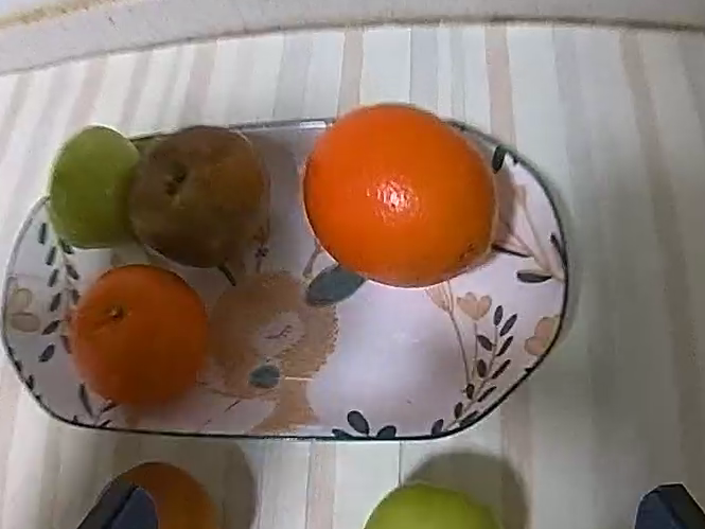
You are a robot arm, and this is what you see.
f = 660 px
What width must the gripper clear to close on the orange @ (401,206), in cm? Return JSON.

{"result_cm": 7.6}

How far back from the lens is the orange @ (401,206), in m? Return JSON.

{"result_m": 0.240}

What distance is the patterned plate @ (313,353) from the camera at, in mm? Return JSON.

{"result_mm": 289}

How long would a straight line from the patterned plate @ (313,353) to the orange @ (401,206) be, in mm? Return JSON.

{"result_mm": 85}

